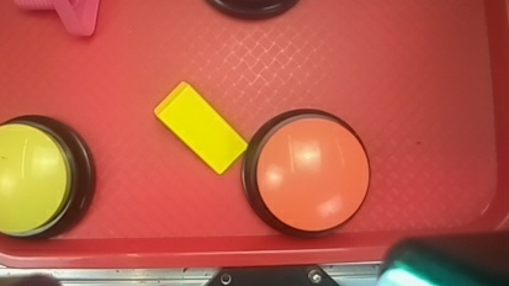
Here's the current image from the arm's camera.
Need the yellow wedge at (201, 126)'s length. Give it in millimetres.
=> Roughly 66 mm.
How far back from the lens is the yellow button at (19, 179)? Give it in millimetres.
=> 252 mm or so.
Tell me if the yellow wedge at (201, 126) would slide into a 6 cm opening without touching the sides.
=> Yes.
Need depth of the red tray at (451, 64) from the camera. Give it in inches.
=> I'd estimate 11.8 in.
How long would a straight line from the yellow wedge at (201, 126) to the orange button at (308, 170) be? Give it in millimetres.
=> My estimate is 83 mm.
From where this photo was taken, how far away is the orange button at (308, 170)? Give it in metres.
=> Its depth is about 0.252 m.
